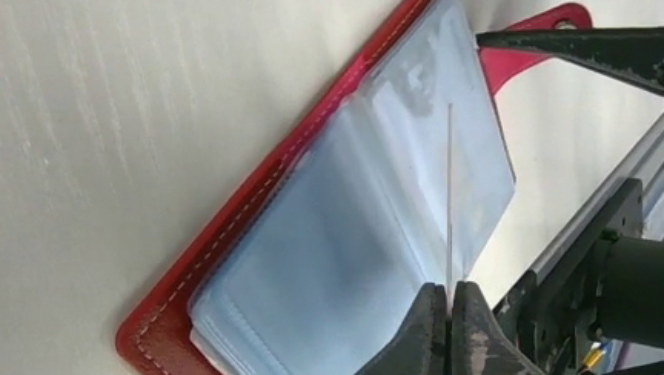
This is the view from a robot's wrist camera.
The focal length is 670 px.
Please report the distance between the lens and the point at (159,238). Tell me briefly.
The depth is 15.0 centimetres.

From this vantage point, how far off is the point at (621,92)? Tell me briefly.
Looks like 41.2 centimetres.

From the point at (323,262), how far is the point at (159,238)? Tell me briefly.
Around 4.8 centimetres.

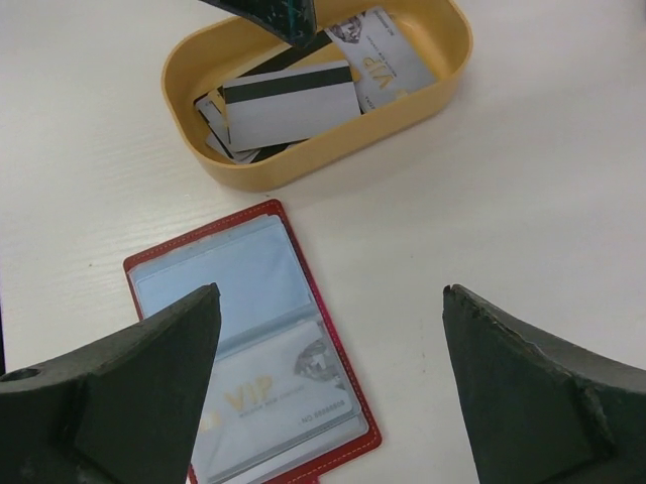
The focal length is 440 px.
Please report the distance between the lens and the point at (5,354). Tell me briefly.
The depth is 25.8 centimetres.

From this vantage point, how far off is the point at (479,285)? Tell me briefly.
Looks like 26.5 centimetres.

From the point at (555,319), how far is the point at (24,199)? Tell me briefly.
Around 34.3 centimetres.

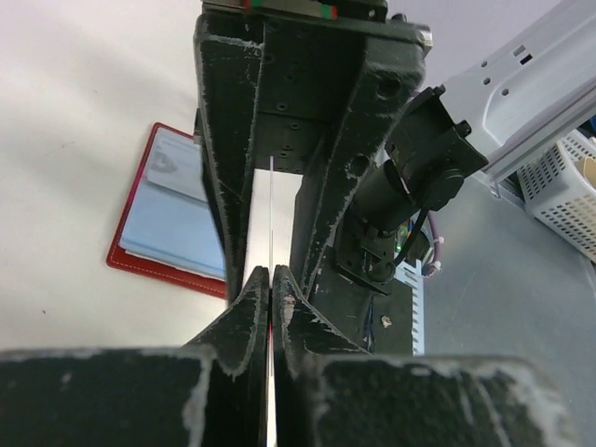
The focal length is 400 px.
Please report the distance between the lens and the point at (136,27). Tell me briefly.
The depth is 44.0 centimetres.

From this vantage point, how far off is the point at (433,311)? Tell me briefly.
Looks like 43.6 centimetres.

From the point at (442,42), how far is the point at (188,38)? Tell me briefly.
Around 37.7 centimetres.

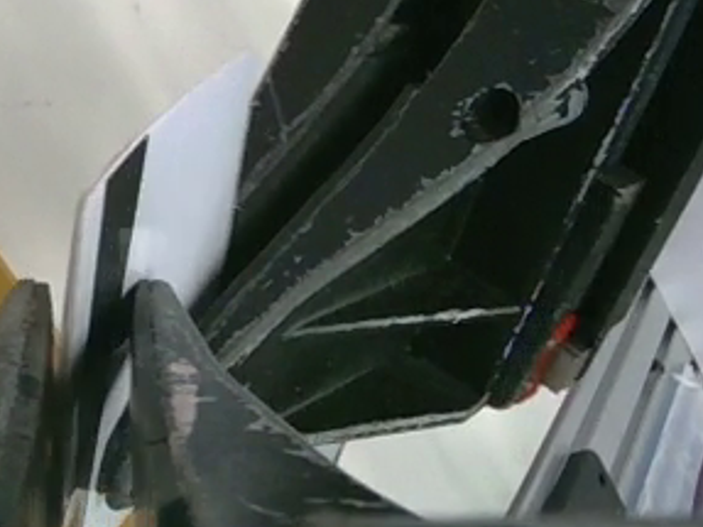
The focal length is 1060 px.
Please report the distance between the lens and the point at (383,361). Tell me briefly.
The depth is 19.5 centimetres.

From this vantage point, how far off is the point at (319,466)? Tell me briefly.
Looks like 8.8 centimetres.

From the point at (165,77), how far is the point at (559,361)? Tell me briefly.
Around 20.9 centimetres.

